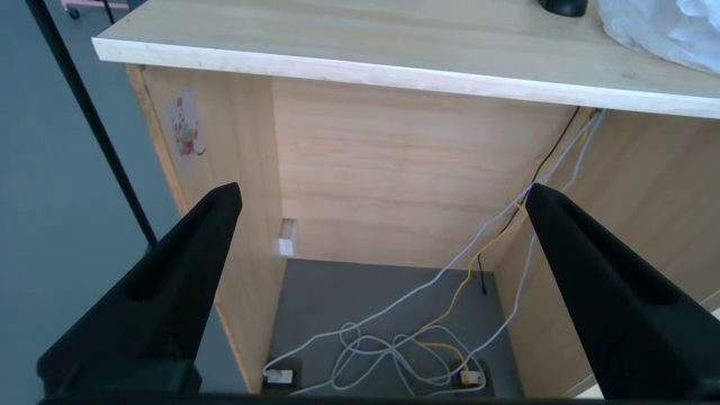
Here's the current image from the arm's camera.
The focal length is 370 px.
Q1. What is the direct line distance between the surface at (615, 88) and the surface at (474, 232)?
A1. 963 millimeters

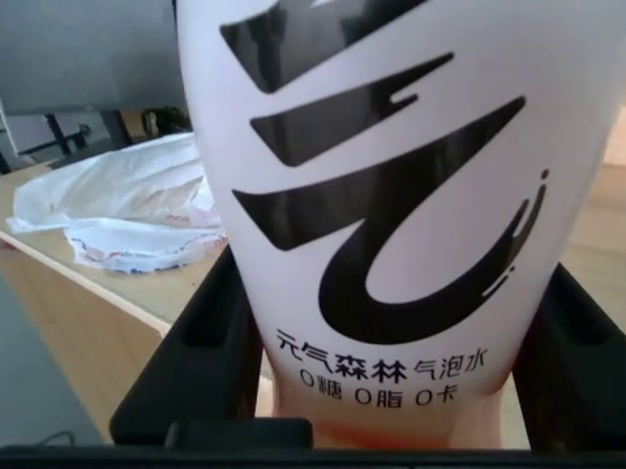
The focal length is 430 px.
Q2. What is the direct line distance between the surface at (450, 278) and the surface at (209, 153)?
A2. 42 millimeters

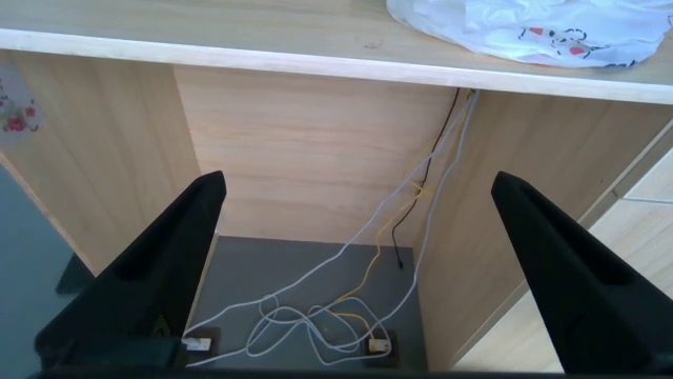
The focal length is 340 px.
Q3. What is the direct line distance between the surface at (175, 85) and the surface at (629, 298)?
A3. 974 millimeters

